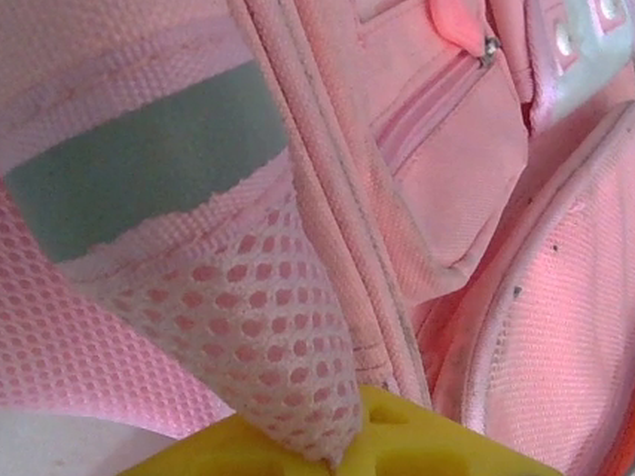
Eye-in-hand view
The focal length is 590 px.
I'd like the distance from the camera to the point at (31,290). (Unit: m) Approx. 0.113 m
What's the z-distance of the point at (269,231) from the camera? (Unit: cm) Approx. 6.4 cm
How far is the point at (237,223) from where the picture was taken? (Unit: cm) Approx. 6.0 cm
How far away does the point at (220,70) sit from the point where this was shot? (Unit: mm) Approx. 60 mm
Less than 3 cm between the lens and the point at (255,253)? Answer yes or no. No
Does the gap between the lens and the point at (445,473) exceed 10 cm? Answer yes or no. No
